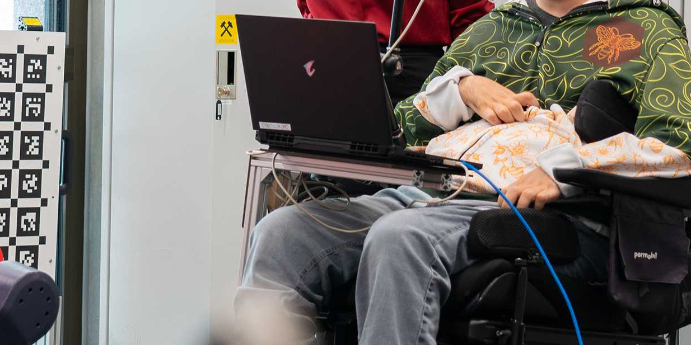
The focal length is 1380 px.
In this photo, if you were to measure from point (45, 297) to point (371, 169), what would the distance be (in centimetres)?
64

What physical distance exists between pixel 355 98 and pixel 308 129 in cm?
12

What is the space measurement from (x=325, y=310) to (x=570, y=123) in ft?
1.97

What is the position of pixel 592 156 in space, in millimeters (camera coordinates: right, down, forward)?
(446, -28, 2557)

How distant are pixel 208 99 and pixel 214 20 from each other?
241 millimetres

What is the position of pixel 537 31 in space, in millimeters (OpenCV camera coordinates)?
(404, -299, 2974)

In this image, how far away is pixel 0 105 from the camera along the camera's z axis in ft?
13.5

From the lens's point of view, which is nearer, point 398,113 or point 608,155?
point 608,155

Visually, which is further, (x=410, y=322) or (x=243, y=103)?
(x=243, y=103)

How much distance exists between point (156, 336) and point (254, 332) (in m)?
3.78

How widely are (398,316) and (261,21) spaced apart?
1.99 ft

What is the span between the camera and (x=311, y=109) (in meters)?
2.56

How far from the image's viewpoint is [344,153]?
8.25ft

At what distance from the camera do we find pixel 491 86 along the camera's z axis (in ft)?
9.12

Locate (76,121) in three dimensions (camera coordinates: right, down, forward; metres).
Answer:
(-0.91, -0.17, 4.62)

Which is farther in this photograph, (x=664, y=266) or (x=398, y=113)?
(x=398, y=113)

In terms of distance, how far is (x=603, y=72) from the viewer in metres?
2.81

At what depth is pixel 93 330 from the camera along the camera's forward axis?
15.2ft

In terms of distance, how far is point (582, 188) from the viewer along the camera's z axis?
258 centimetres

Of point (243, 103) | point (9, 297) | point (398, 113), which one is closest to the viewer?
point (9, 297)

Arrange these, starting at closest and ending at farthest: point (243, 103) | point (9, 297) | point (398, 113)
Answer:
point (9, 297)
point (398, 113)
point (243, 103)

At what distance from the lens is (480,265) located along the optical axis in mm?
2514

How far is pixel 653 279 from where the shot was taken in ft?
8.09
